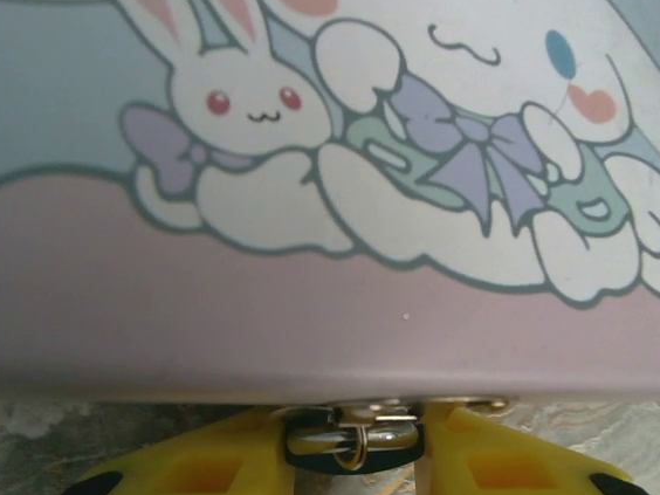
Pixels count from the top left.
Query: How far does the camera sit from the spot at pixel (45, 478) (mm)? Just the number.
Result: 84
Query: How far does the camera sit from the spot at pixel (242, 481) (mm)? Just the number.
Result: 62
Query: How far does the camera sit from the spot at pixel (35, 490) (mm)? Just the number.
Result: 83
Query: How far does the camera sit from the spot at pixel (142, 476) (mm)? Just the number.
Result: 63
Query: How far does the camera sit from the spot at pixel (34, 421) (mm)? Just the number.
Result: 86
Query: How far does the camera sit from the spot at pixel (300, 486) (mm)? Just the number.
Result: 102
